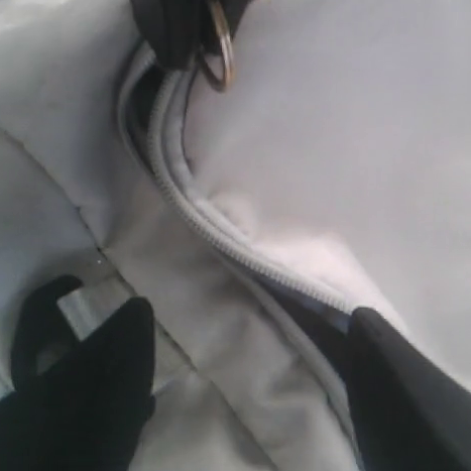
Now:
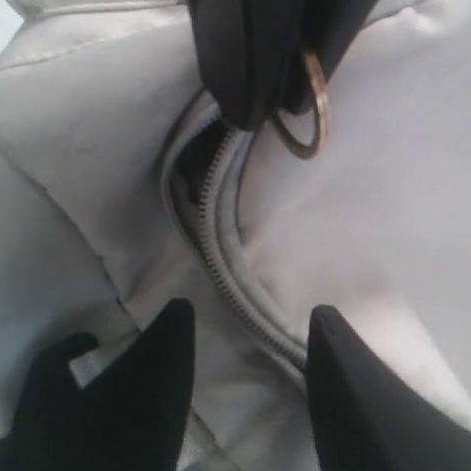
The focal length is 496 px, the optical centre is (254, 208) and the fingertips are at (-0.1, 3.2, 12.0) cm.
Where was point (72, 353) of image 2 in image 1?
[59, 293]
